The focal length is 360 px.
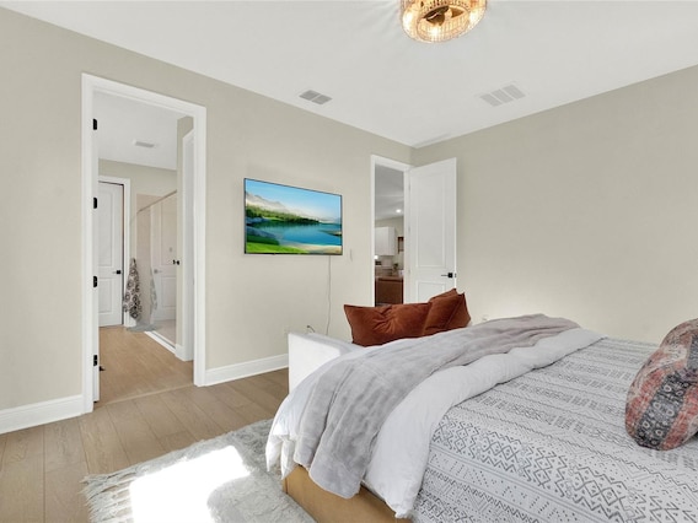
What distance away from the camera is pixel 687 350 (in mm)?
1093

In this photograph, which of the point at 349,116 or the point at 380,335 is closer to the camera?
the point at 380,335

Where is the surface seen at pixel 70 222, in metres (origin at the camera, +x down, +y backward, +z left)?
(-0.27, -2.53, 1.97)

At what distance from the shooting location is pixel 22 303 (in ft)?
7.77

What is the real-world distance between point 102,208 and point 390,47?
5125 mm

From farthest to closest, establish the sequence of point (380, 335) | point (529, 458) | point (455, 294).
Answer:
point (455, 294) > point (380, 335) > point (529, 458)

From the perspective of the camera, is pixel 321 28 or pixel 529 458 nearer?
pixel 529 458

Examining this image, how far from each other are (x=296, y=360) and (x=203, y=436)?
2.49 feet

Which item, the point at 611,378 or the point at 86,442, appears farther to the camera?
the point at 86,442

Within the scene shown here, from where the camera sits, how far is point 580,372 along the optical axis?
5.06ft

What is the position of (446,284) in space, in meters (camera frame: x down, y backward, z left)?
(0.29, -4.59, -1.27)

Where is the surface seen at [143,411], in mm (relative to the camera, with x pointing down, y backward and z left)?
(1078, -2562, 1473)

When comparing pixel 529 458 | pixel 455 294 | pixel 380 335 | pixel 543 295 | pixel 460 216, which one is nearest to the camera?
pixel 529 458

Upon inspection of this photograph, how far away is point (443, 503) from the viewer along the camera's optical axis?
3.41 feet

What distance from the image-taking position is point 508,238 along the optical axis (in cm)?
413

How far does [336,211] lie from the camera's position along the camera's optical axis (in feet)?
13.5

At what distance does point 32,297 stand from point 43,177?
82 cm

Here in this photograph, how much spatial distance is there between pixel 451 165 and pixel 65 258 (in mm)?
3990

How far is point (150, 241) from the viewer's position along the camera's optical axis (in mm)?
6037

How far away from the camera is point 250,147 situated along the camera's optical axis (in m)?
3.46

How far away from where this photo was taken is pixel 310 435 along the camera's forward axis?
51.6 inches

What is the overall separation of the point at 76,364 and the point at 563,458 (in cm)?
299

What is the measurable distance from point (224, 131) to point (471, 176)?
2.94 metres
